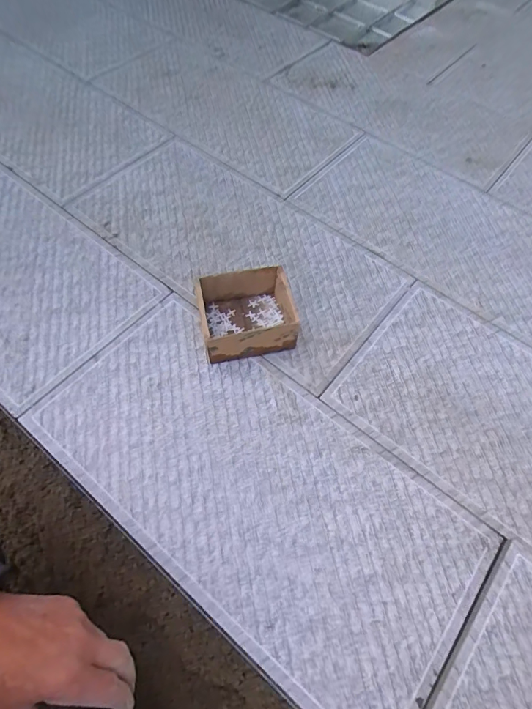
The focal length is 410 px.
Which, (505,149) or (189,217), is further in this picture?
(505,149)

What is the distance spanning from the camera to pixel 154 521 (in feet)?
1.71

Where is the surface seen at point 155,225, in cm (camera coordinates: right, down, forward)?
(-20.1, -23.6, 75.6)

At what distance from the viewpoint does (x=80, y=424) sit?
574 millimetres

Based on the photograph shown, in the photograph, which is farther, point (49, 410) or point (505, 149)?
point (505, 149)

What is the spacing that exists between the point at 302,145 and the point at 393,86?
0.36 metres

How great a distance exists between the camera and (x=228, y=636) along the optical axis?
46.9 centimetres

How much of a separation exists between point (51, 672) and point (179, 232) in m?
0.64

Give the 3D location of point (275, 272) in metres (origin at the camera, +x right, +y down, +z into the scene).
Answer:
(0.014, -0.128, 0.647)

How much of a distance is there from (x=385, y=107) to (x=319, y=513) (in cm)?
95.2

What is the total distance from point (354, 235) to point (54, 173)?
0.59 metres

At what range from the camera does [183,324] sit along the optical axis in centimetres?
66.4

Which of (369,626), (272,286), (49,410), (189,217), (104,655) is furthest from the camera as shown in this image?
(189,217)

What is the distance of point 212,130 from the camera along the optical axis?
92.0cm

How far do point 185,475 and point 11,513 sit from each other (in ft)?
0.73

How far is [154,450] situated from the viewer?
0.56 m

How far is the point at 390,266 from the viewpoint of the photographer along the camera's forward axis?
0.75 metres

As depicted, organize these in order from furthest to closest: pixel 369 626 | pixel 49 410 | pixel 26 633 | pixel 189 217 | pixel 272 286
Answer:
1. pixel 189 217
2. pixel 272 286
3. pixel 49 410
4. pixel 369 626
5. pixel 26 633

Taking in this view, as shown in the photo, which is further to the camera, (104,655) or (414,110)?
(414,110)

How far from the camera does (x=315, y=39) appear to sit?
1131 mm

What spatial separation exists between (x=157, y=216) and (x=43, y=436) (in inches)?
16.93

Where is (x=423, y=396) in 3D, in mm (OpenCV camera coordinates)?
(239, 64, 627)

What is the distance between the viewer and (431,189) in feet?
2.82
